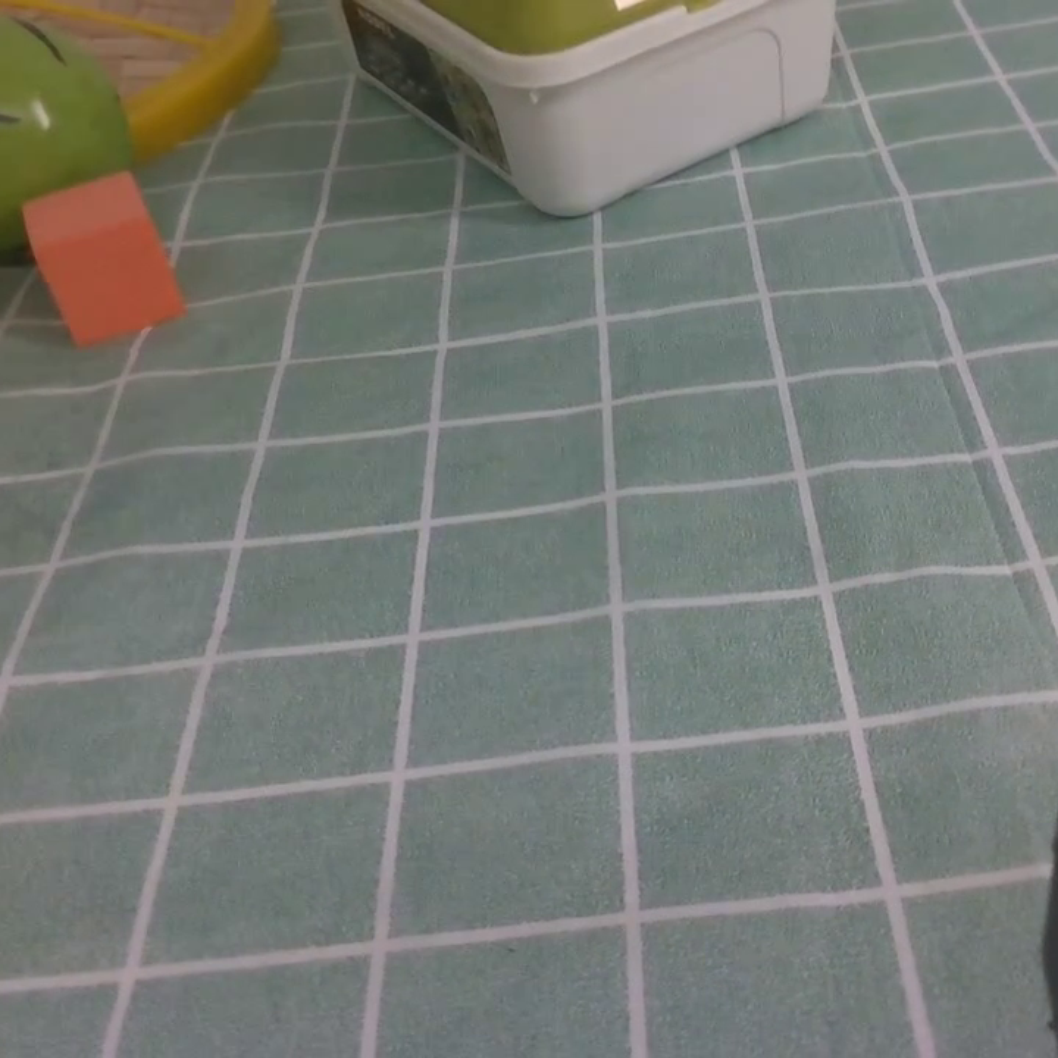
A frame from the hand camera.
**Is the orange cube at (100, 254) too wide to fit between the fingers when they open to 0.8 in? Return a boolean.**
true

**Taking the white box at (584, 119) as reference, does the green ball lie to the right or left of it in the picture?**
left

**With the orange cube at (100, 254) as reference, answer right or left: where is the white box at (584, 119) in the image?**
right

